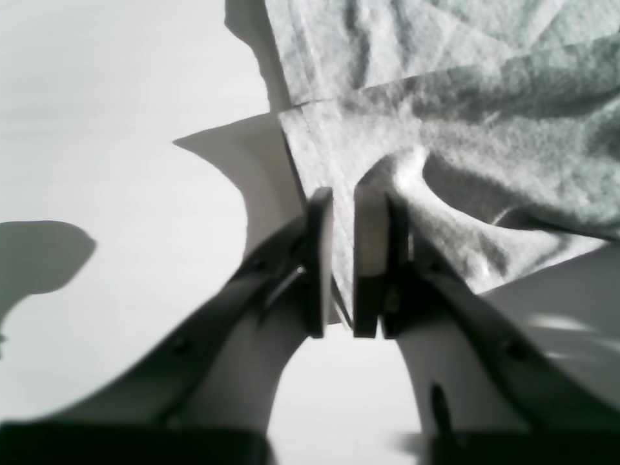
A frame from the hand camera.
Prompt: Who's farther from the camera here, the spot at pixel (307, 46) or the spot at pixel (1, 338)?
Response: the spot at pixel (1, 338)

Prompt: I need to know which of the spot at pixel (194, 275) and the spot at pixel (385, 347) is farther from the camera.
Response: the spot at pixel (194, 275)

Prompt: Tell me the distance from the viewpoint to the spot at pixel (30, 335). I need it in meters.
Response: 0.232m

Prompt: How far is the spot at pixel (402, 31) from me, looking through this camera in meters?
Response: 0.184m

